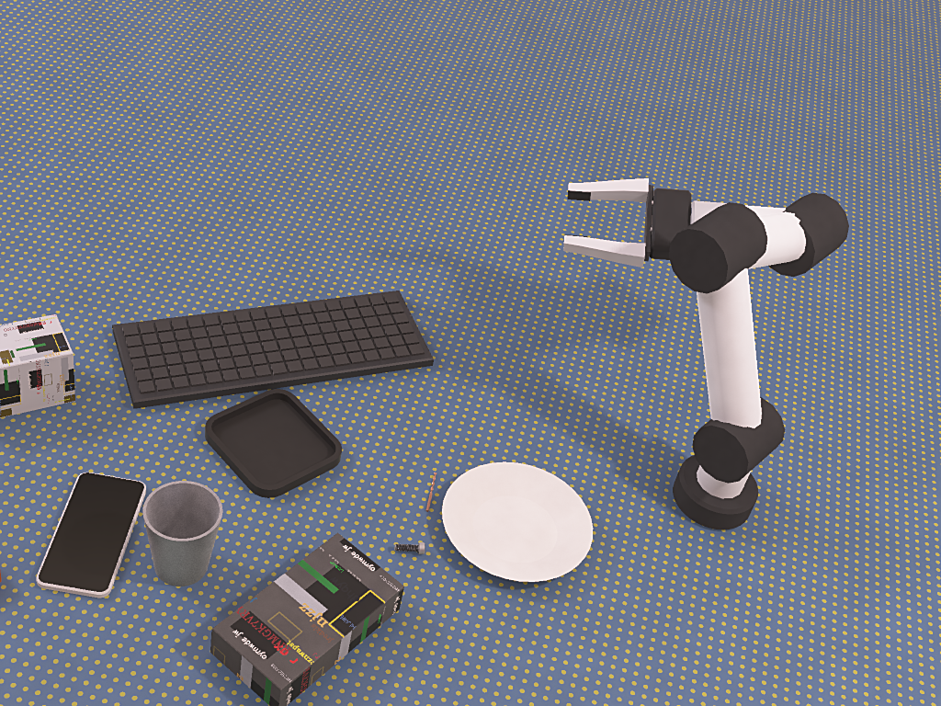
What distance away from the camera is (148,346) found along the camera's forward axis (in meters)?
1.515

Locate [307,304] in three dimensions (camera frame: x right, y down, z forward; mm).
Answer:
(-201, -59, 1614)

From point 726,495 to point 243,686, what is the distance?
0.571 metres

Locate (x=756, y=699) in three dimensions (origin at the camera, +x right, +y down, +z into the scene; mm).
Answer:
(288, 348, 1320)

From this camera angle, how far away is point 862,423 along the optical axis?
165.4 centimetres

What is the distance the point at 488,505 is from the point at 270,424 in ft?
0.859

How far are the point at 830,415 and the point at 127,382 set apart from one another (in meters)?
0.859

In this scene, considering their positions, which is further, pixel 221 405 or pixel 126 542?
pixel 221 405

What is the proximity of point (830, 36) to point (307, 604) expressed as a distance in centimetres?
165.1

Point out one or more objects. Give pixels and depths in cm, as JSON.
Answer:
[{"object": "bolt", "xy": [411, 548], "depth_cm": 137.6}, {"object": "keyboard", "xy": [267, 347], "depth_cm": 154.7}]

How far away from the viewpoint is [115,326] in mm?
1534

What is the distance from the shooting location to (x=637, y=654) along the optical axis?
1335mm

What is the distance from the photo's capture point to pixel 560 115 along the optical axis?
206.8 cm

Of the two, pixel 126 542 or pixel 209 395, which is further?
pixel 209 395

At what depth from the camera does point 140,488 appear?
137.2 centimetres

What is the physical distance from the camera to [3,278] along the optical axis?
158.2 centimetres

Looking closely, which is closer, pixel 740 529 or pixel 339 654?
pixel 339 654

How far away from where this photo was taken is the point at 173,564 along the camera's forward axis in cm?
127.0
